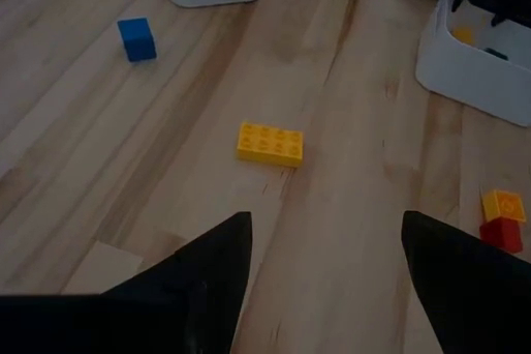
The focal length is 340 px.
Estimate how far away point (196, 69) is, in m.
0.377
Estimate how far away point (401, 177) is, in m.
0.368
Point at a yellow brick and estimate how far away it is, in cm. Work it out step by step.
Pixel: (270, 145)
Endpoints: (237, 140), (303, 151)
Size in the image = √((303 - 237)² + (151 - 140)²) = 67 px
True size ≈ 6.4 cm
Depth = focal length · true size / size in the image = 340 · 6.4 / 67 = 32.5 cm
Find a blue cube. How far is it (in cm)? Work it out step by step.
Pixel: (136, 38)
Endpoints: (123, 43), (152, 36)
Size in the image = √((152 - 123)² + (43 - 36)²) = 30 px
True size ≈ 3.0 cm
Depth = focal length · true size / size in the image = 340 · 3.0 / 30 = 34.0 cm
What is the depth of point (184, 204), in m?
0.302
